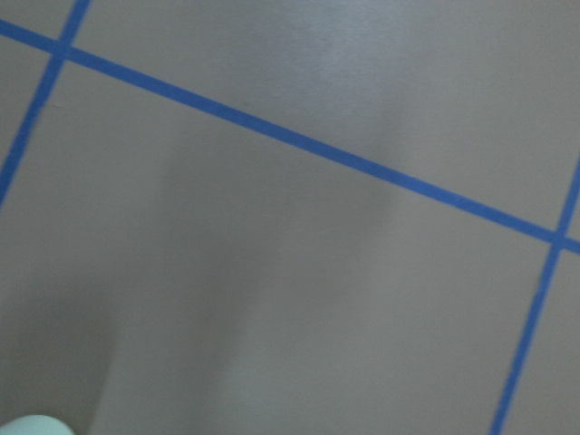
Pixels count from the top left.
(1) Could you estimate how far the spot at 332,105 is from the camera? Measure in millimeters.
Solution: approximately 326 mm
(2) depth from camera for the spot at 140,286
Measure in millimeters.
Solution: approximately 310 mm
(3) the depth at the spot at 529,232? Measure in millimeters.
Solution: approximately 347 mm
(4) Depth of the spot at 325,50 from the viewer? Measure in millimeters.
Solution: approximately 325 mm
(5) How far is it from the spot at 532,72 over to the spot at 332,105? Measure in millimeters.
Solution: approximately 173 mm
(6) How far from the camera would you say the spot at 374,73 is? Measure in millimeters.
Solution: approximately 330 mm
(7) How far is the spot at 558,360 from me, looking through this camera? Measure in millimeters.
Solution: approximately 352 mm
(8) If you stretched a string from the spot at 558,360 straight to the spot at 529,232, how long would it be? Measure in millimeters.
Solution: approximately 112 mm
